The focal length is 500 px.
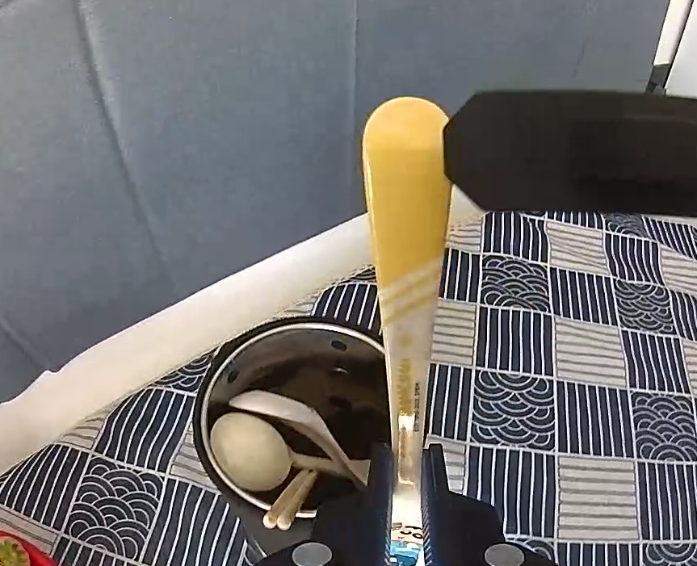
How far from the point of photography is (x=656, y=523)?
1.006 feet

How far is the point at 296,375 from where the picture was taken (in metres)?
0.263

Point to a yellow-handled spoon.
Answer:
[405,231]

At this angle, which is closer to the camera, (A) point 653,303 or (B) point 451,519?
(B) point 451,519

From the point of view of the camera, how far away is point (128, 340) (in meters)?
0.434

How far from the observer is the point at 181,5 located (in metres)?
0.281

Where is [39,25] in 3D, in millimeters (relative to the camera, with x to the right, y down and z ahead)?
(-192, -161, 232)

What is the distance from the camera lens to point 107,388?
40.7 cm

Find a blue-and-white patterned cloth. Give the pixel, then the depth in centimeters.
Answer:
(606, 392), 39.5 centimeters

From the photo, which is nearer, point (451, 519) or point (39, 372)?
point (451, 519)

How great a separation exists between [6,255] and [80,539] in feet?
0.721

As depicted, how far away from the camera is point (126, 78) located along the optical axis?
0.293 metres

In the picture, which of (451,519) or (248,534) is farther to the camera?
(248,534)

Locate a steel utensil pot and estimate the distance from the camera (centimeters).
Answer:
(250, 375), 24.7 centimeters

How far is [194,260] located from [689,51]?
33.42 inches

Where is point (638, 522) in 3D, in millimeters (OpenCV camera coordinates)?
(226, 186, 309)

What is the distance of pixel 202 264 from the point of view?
0.446 m

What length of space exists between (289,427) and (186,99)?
9.49 inches

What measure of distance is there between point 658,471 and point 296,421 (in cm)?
31.5

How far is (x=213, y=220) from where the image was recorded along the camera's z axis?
1.379ft
